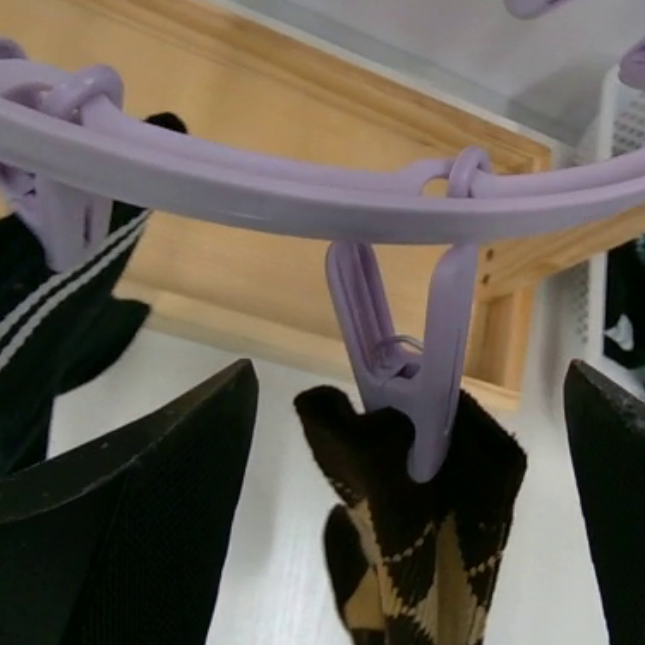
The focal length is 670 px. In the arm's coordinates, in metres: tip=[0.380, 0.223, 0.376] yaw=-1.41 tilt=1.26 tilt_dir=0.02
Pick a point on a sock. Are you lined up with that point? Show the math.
Sock: pixel (21, 331)
Spot straight below the gripper: (406, 372)
Gap right in the image: about -0.079 m
Gap up in the image: about 0.009 m
Image right, in the arm's axes = (cos(yaw), sin(yaw)) = (cos(-1.41), sin(-1.41)) = (0.160, -0.987)
Image up, in the arm's axes = (-sin(yaw), cos(yaw)) = (0.987, 0.160)
Move = gap right * image right + gap up * image up = -0.079 * (0.160, -0.987) + 0.009 * (0.987, 0.160) = (-0.004, 0.079) m
Target = tip + move = (0.380, 0.223) + (-0.004, 0.079) = (0.376, 0.302) m
Distance to move = sqrt((-0.004)^2 + 0.079^2) = 0.079 m
Lined up (within 0.02 m)? 0.079 >= 0.02, so no
